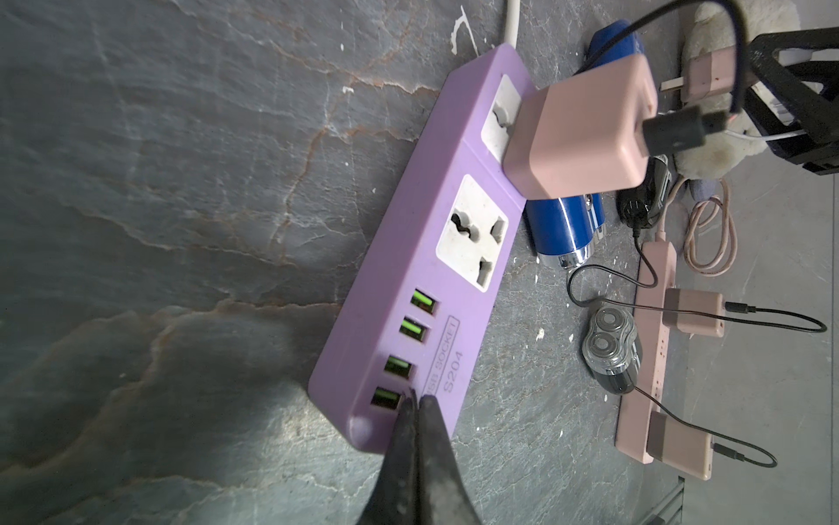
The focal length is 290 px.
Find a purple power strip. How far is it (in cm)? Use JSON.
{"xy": [403, 267], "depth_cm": 9.8}
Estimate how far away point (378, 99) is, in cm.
12.2
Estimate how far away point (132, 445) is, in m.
0.078
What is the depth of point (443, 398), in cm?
10.6
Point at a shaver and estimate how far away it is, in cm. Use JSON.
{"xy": [610, 341], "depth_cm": 23.8}
